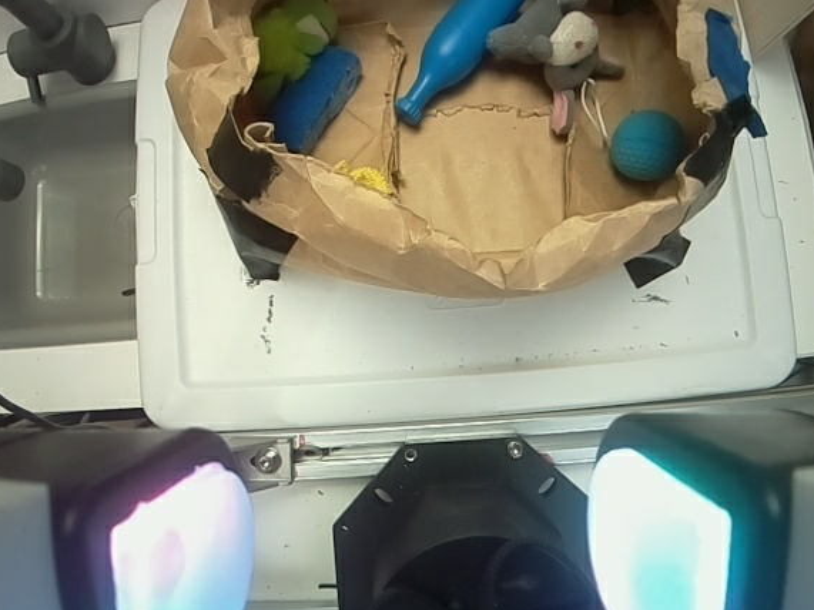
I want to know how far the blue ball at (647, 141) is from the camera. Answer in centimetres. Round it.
Approximately 26 centimetres.
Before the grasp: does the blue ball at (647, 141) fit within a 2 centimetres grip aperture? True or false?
False.
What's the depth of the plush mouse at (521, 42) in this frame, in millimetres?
Approximately 265 millimetres.
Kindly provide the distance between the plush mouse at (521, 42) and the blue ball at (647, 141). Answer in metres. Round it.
Approximately 0.09 metres.
